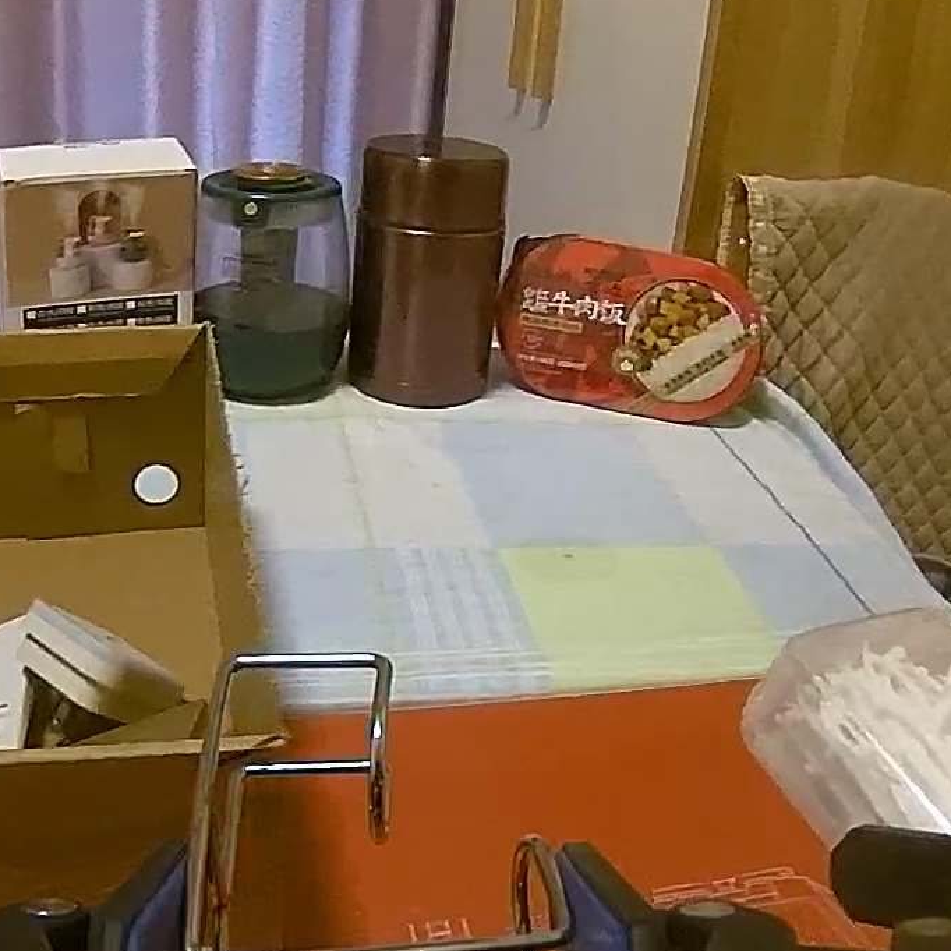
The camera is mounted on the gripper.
Shove the red food pack seen at column 605, row 324 away from the brown canister seen at column 427, row 229: does it go left or right in this picture?
right
If the brown canister seen at column 427, row 229 and the red food pack seen at column 605, row 324 swapped places, would the brown canister seen at column 427, row 229 end up farther left in the picture?
no
If the cardboard box seen at column 71, row 204 gets towed away from the middle of the image, which side goes last, left or right?
right
If this photo were flipped top-to-bottom, on which side would the cardboard box seen at column 71, row 204 appear, left or right?
left
